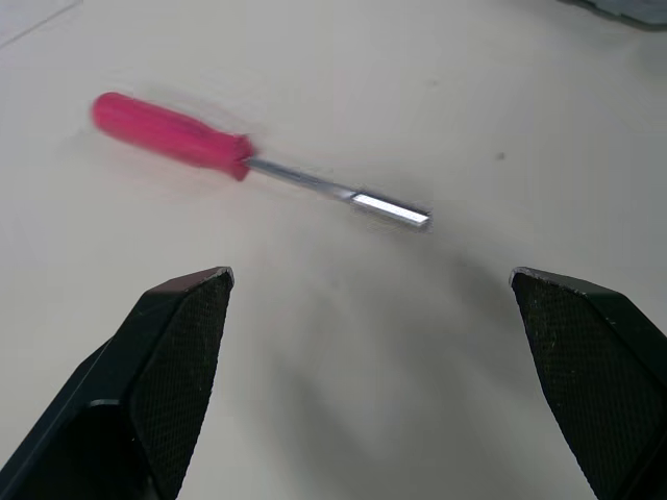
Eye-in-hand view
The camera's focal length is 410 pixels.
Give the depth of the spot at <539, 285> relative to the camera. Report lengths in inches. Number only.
3.5
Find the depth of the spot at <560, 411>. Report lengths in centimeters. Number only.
8.0
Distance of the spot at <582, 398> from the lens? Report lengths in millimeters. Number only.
73
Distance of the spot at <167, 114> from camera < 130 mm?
No
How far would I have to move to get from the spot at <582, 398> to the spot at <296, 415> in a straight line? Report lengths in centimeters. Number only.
8.9
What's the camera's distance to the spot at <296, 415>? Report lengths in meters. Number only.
0.135
